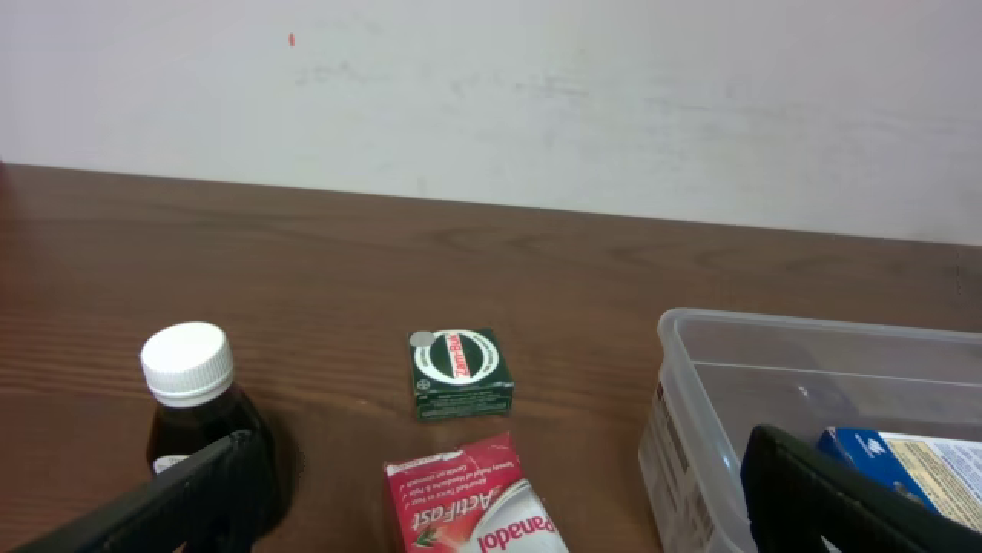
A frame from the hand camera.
Q1. How far away from the fingertips is the white cap seen at x=186, y=355?
A1. 152 mm.

Q2. How far away from the fingertips is the red Panadol packet seen at x=465, y=500?
A2. 156 mm.

Q3. How far away from the fingertips is the small green box seen at x=462, y=377?
A3. 227 mm.

